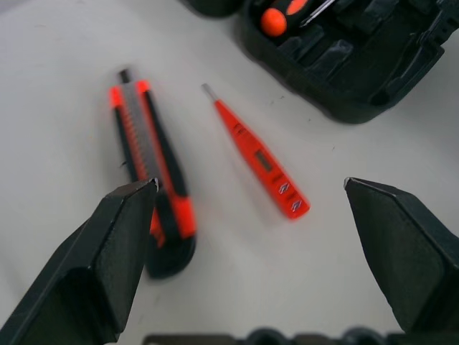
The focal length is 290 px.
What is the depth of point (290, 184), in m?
0.19
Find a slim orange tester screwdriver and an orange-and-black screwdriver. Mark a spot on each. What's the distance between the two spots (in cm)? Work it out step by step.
Slim orange tester screwdriver: pixel (287, 197), depth ≈ 18.9 cm
Orange-and-black screwdriver: pixel (284, 14), depth ≈ 21.9 cm
Offset across the image ≈ 13.9 cm
Depth offset = 21.9 - 18.9 = 3.0 cm
Distance = sqrt(offset across the image^2 + depth offset^2) = sqrt(13.9^2 + 3.0^2) = 14.2 cm
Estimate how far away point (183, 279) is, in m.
0.18
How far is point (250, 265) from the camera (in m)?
0.19
